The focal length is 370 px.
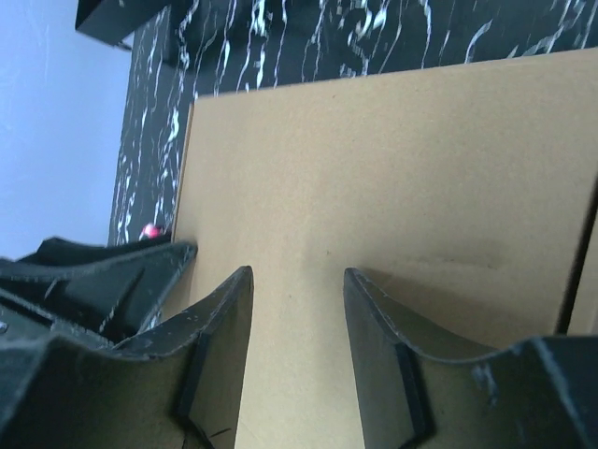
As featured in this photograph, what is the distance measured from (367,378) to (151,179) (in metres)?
0.473

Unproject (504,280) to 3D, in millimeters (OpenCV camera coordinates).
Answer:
(62, 16, 112)

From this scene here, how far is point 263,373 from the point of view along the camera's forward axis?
0.638 ft

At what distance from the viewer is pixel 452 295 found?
123 mm

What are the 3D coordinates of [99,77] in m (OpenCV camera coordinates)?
(-0.344, -0.256, 0.613)

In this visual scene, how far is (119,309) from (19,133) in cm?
50.4

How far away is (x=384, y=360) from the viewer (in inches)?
3.20

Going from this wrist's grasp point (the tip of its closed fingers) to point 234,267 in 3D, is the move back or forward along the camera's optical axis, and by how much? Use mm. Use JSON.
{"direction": "forward", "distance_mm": 69}

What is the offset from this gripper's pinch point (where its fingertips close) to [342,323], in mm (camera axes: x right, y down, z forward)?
(19, 21, 8)

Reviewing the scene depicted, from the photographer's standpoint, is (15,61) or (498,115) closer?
(498,115)

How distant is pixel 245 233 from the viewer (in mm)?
213

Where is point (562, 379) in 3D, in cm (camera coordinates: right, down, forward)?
(2.3, 1.3, 3.2)

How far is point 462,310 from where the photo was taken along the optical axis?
121 mm

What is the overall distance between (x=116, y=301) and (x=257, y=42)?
0.801 feet

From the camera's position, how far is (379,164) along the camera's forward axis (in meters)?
0.147

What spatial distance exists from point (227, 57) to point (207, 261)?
228 mm

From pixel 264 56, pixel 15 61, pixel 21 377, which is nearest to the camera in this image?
pixel 21 377

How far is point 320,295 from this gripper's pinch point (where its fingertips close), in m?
0.023

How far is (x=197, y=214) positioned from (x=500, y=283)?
0.200 m

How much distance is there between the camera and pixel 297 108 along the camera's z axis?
18.4cm

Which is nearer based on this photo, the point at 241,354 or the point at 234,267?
the point at 241,354

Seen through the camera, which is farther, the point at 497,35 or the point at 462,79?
the point at 497,35

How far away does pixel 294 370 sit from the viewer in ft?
0.582

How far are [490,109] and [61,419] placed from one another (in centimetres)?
13.0

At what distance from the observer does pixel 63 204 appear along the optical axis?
0.623m

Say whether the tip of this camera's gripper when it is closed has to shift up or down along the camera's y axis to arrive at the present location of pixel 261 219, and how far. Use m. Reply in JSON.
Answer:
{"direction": "up", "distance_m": 0.024}

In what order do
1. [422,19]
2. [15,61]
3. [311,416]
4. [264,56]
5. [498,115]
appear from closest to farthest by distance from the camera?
[498,115]
[311,416]
[422,19]
[264,56]
[15,61]
